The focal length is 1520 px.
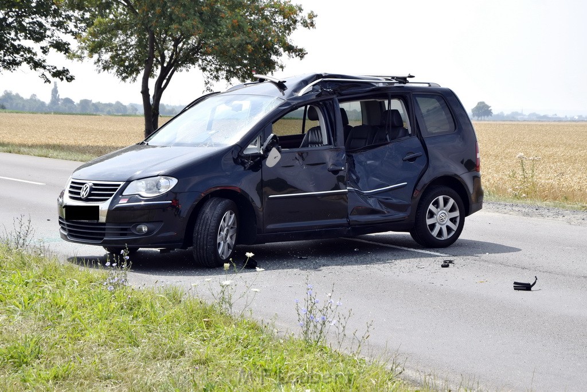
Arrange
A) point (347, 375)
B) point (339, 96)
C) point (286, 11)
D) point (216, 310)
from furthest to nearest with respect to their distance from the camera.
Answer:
point (286, 11)
point (339, 96)
point (216, 310)
point (347, 375)

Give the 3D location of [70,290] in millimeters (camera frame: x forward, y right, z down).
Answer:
(11586, -1695, 716)

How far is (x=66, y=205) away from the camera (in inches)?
612

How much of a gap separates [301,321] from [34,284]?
2491mm

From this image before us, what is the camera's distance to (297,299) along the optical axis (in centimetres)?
1294

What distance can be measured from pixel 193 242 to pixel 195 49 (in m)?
57.7

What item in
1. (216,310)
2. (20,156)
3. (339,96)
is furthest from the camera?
(20,156)

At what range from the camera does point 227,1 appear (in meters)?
66.6

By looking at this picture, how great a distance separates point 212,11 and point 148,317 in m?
56.2

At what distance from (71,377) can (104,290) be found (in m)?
3.24

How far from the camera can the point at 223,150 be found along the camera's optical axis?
1552cm

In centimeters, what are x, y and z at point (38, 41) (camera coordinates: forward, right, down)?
(7481, -1253, -761)

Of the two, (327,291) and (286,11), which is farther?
(286,11)

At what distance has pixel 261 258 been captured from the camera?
56.4 feet

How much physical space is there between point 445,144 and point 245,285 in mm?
5875

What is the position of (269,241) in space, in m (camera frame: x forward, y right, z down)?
(16.14, -0.26, 0.49)

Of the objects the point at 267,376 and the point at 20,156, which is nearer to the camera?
the point at 267,376

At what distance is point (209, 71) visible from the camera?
250ft

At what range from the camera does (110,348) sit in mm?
9258

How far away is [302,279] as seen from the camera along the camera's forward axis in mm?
14992

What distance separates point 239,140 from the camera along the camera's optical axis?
15781mm

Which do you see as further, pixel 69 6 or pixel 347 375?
pixel 69 6

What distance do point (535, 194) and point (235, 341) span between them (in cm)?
2367
